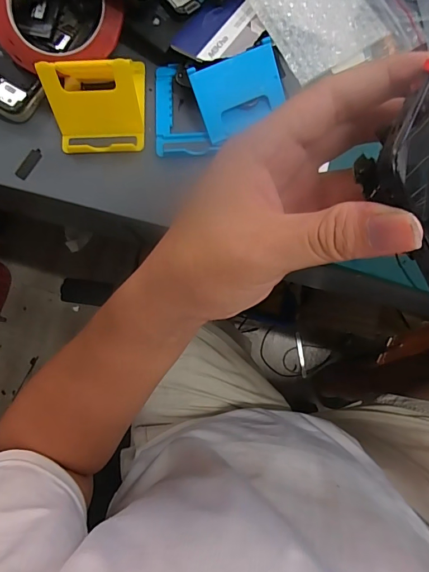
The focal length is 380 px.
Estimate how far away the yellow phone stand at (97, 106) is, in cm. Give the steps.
Edge pixels: (35, 70), (145, 70)
True span: about 8.8 cm
Span in the image = 145 - 35 = 110 px
Distance from the camera = focal length * true span / span in the image = 380 * 8.8 / 110 = 30.4 cm
